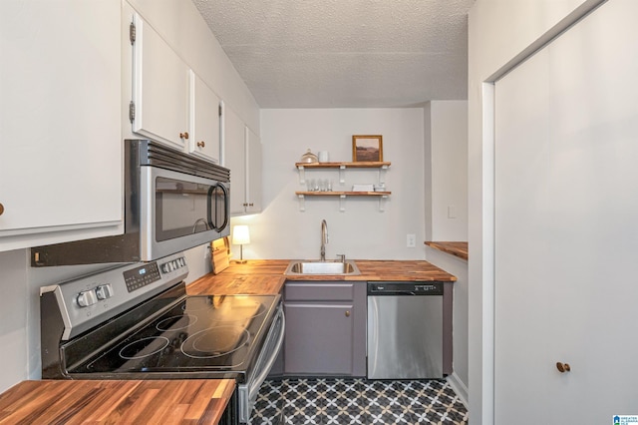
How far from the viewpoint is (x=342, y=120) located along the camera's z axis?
117 inches

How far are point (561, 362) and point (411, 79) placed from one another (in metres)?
2.04

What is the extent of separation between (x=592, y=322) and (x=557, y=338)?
178 millimetres

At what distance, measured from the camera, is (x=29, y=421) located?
73 centimetres

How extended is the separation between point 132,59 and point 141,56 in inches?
1.3

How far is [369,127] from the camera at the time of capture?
2.96 meters

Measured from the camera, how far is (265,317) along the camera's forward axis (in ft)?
4.51

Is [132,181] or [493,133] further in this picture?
[493,133]

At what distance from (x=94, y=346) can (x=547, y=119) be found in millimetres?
1814

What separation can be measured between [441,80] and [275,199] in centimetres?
182

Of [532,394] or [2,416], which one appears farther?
[532,394]

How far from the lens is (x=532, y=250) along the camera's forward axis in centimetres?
115

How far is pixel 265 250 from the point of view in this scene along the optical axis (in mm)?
2955

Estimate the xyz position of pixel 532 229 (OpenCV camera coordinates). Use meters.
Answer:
(0.85, 0.07, 1.15)

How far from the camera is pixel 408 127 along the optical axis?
2.94 meters

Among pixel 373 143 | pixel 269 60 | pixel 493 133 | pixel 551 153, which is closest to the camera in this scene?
pixel 551 153

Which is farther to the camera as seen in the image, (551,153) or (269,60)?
(269,60)

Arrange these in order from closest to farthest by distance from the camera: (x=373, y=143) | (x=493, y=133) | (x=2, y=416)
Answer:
1. (x=2, y=416)
2. (x=493, y=133)
3. (x=373, y=143)

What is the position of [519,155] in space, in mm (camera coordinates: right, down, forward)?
(846, -241, 1215)

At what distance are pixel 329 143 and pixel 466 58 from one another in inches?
54.2

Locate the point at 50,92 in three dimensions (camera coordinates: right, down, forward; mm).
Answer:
(-596, -266, 640)

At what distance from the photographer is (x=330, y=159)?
117 inches

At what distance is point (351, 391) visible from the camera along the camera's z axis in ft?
7.10
